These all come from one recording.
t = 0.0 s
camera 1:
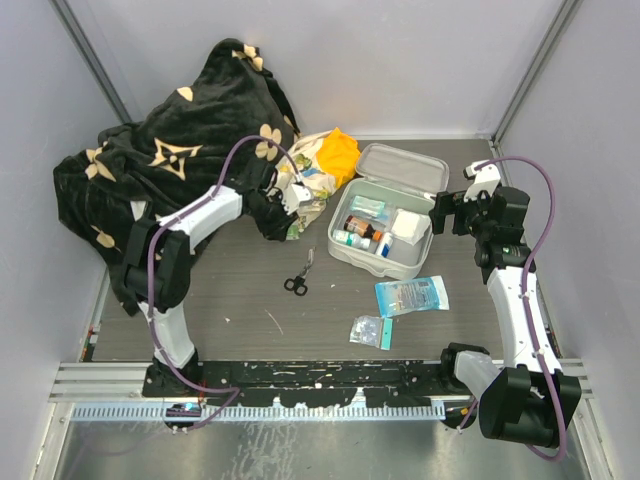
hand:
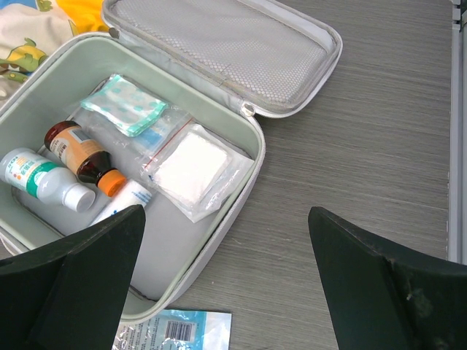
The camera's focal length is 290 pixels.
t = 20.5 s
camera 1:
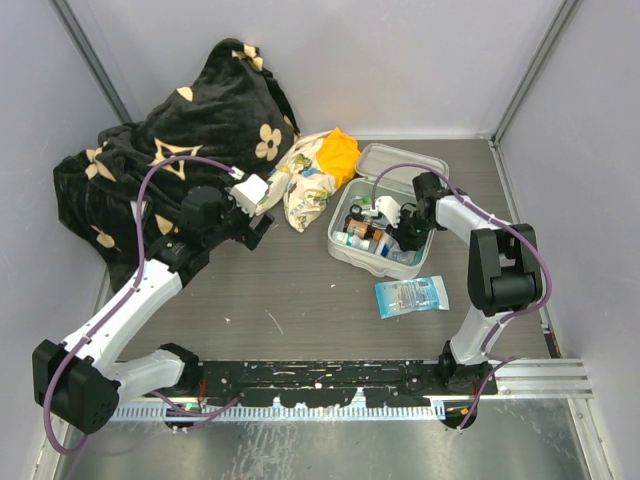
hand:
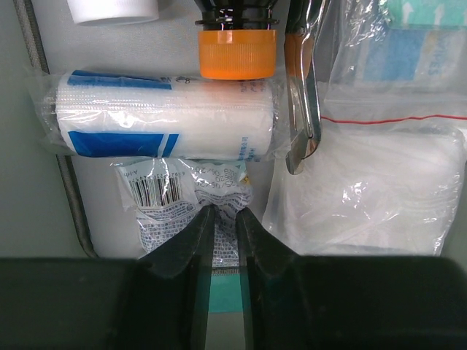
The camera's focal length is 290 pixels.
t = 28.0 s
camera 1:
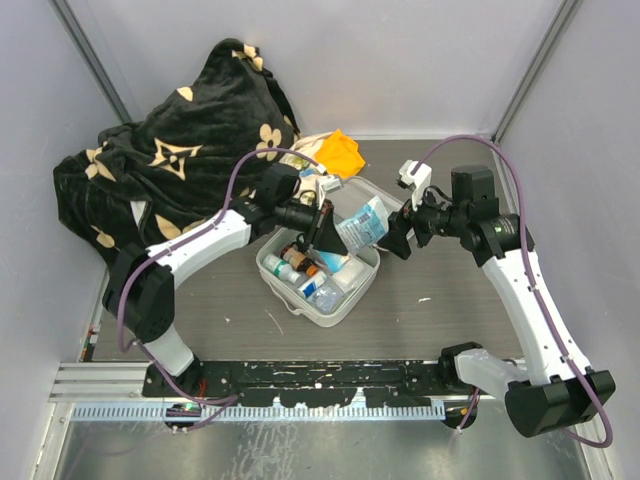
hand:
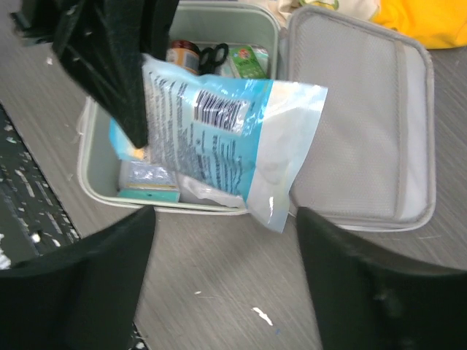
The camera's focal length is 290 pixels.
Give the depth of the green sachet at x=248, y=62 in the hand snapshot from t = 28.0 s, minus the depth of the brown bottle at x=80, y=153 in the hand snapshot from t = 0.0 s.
63 mm.
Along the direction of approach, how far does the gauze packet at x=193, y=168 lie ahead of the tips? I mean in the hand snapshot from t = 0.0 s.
Approximately 139 mm.
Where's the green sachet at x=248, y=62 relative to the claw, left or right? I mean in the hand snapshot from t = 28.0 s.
Right.
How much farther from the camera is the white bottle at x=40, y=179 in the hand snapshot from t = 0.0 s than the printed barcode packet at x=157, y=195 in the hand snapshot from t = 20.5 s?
168 mm.
